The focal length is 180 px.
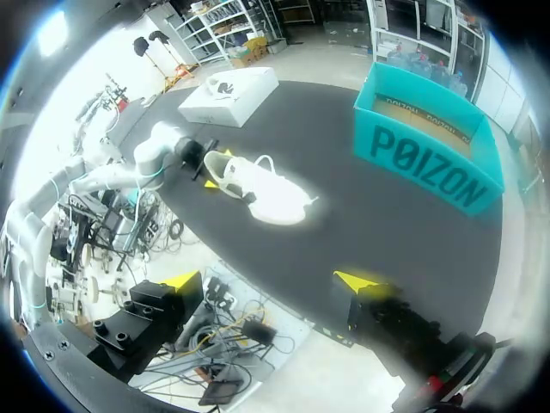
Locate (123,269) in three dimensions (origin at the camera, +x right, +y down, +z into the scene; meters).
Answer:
(-1.892, 0.793, 1.686)

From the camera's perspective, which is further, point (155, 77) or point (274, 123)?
point (155, 77)

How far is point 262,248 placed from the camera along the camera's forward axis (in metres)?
0.416

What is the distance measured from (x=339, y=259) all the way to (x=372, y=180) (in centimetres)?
20.5

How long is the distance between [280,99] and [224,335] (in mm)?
1284

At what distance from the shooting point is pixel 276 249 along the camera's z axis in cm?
40.4

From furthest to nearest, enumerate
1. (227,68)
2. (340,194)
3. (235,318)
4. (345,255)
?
1. (227,68)
2. (235,318)
3. (340,194)
4. (345,255)

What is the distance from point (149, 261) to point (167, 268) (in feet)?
1.034

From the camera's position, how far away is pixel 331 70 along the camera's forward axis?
1790 millimetres

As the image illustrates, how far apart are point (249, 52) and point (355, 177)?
3.270 meters

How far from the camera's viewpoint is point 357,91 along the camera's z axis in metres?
0.502

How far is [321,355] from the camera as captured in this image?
2.656ft

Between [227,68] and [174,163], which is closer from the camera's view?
[174,163]

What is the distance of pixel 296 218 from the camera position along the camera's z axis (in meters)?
0.369

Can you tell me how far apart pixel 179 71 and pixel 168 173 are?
4676 mm

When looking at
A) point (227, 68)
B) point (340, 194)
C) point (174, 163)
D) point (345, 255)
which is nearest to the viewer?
point (345, 255)

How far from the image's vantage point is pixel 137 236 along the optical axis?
1.652 m

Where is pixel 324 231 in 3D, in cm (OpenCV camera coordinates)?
(12.0, 5.1, 38.3)

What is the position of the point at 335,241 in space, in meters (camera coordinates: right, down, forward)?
(0.142, 0.070, 0.367)

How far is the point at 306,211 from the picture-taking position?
0.376 m

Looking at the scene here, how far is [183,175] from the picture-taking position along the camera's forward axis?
0.613m

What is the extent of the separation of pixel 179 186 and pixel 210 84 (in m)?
0.523
